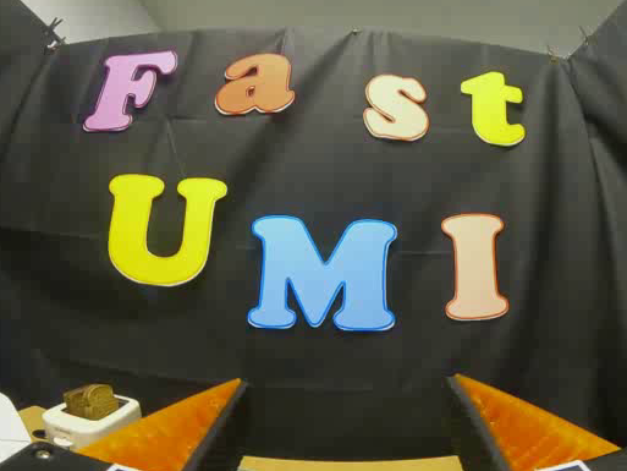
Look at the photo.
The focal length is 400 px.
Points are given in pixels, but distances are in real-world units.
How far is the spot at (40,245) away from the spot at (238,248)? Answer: ~588 mm
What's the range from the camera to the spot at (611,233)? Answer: ~768 mm
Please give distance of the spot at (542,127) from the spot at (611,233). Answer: ~423 mm
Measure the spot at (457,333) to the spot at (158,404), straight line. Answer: ~780 mm
